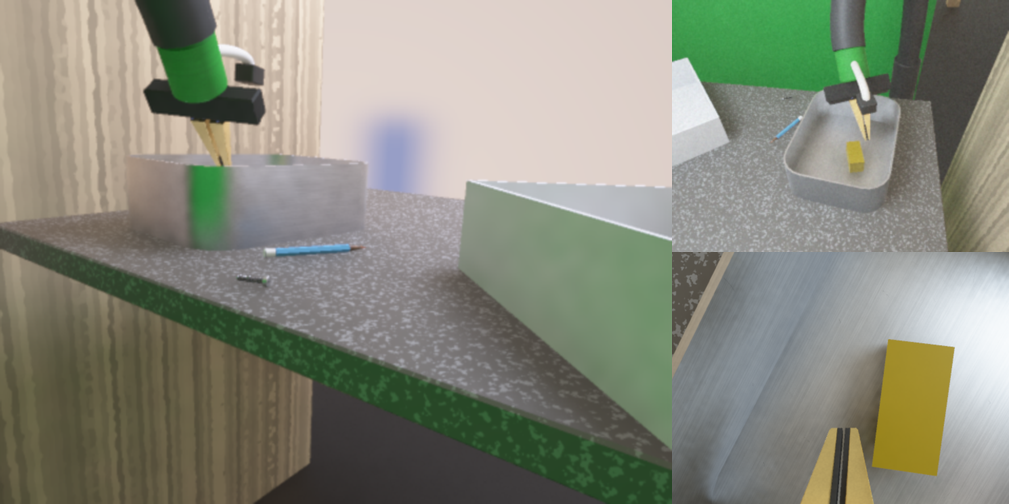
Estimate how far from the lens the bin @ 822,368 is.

18.2 cm.

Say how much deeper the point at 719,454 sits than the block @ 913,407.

3.9 cm.

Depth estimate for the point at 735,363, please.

13.9 cm.

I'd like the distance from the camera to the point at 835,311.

18.0 cm.

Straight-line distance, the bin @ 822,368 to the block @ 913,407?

6.5 cm.

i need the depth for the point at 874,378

17.8 cm.

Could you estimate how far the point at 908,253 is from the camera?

17.1 cm.

